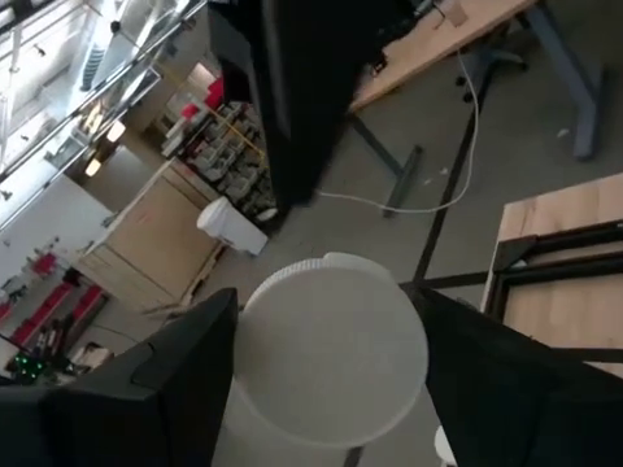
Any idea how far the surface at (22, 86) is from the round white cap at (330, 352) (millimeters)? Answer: I'd say 5718 millimeters.
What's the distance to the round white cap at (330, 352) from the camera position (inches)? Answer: 3.5 inches from the camera.
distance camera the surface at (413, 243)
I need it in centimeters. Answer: Approximately 237.4 centimeters.
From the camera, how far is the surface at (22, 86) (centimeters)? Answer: Looks like 451.0 centimeters.
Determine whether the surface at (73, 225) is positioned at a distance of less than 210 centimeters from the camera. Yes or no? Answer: no
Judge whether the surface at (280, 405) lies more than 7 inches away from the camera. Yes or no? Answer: no
